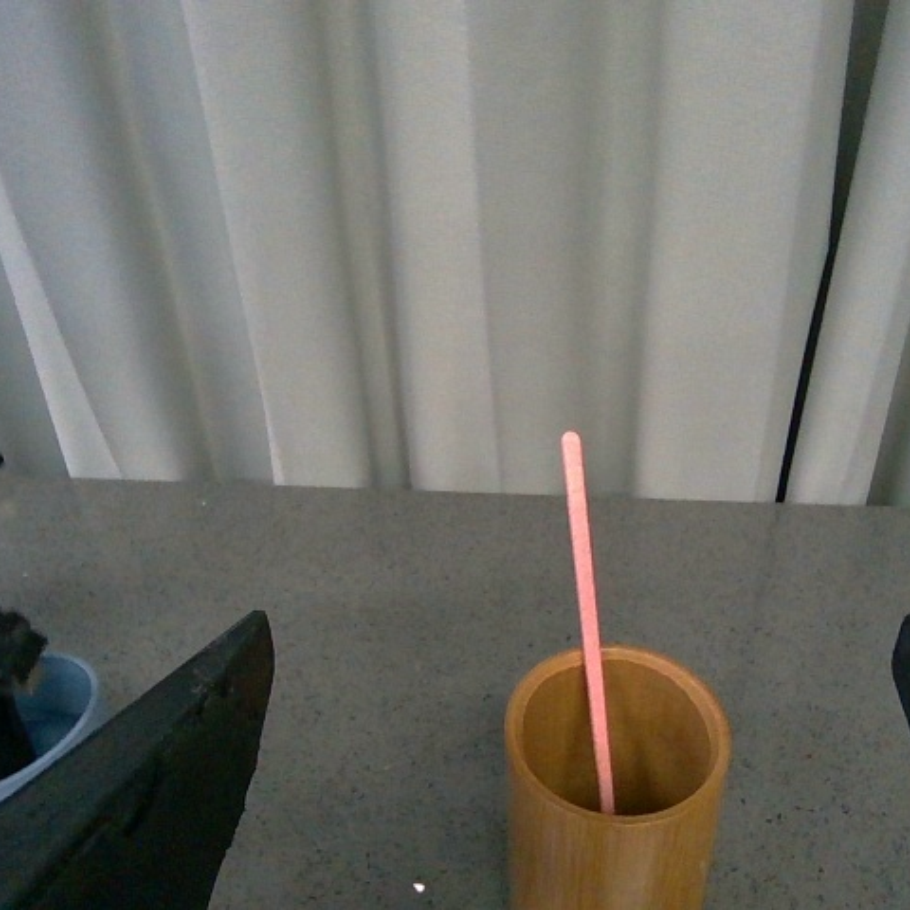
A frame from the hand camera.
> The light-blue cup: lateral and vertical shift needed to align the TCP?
Translate 212 mm left and 199 mm down.
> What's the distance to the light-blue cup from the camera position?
The light-blue cup sits about 341 mm away.
